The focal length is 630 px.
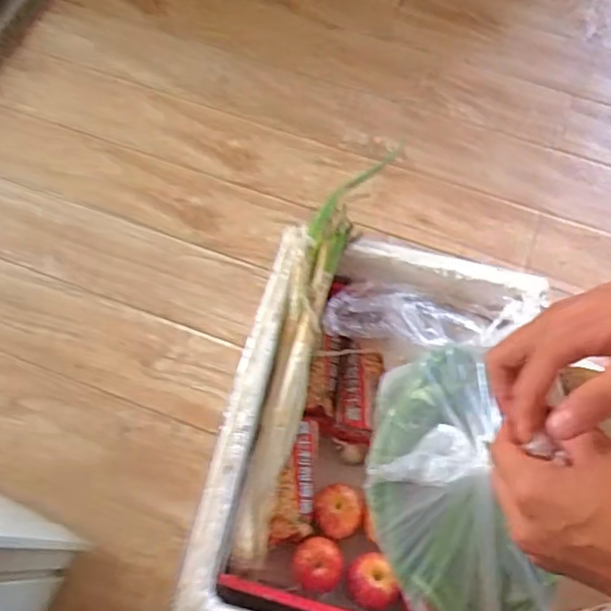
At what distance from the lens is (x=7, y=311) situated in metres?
1.057

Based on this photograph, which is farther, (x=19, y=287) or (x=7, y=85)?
(x=7, y=85)

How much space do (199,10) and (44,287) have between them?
68.9 centimetres

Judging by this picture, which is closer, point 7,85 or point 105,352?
point 105,352

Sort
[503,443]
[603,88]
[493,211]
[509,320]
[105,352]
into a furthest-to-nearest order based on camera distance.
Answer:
[603,88], [493,211], [105,352], [509,320], [503,443]

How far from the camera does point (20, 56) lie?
4.346ft

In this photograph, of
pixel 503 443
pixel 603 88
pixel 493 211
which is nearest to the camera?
pixel 503 443

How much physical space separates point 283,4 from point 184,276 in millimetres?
682

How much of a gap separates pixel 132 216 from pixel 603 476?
3.168ft

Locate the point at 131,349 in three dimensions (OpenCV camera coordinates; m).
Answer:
(-0.289, 0.074, 1.049)

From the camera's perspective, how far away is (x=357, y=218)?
1151 mm

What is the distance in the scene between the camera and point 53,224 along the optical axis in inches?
44.50

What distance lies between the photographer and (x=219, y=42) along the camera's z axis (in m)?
1.325

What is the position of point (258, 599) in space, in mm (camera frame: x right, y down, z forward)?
(-54, 334, 718)

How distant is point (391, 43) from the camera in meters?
1.329

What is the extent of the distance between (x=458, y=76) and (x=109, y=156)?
0.712 m

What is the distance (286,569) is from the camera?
0.773 meters

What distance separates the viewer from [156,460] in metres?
0.975

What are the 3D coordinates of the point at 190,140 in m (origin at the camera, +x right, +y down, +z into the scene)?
(-0.223, -0.320, 1.224)

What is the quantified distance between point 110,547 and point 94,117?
801 millimetres

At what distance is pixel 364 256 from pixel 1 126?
2.690ft

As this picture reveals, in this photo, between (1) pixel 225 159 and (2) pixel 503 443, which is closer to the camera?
(2) pixel 503 443

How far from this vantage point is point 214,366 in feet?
3.381
